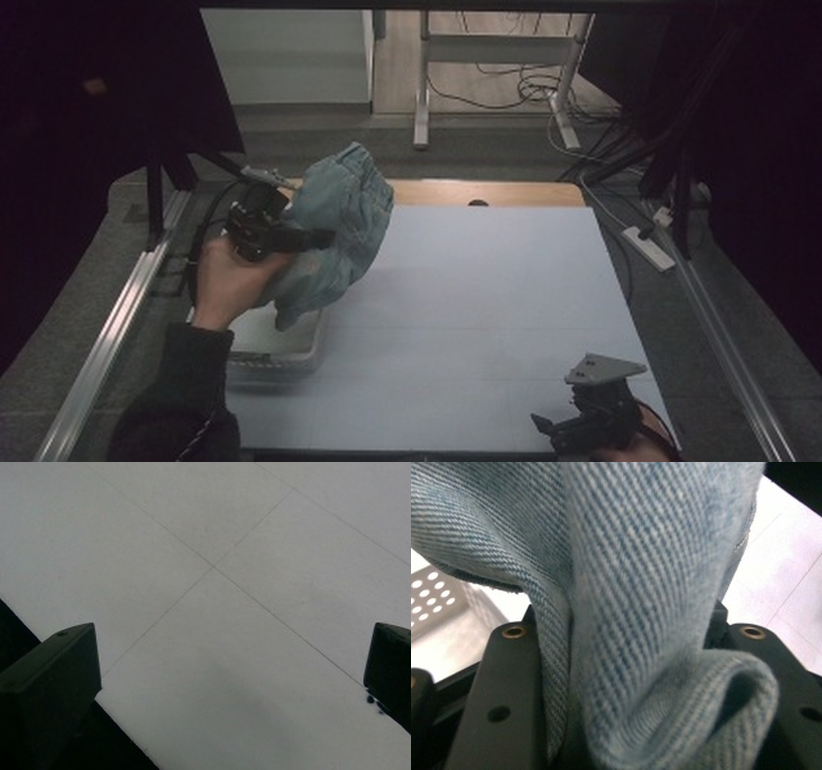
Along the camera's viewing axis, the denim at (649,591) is 0.057 metres out.
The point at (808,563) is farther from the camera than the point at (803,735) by 0.408 metres.
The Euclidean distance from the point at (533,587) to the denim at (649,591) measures 0.033 metres.
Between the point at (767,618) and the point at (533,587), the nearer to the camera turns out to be the point at (533,587).
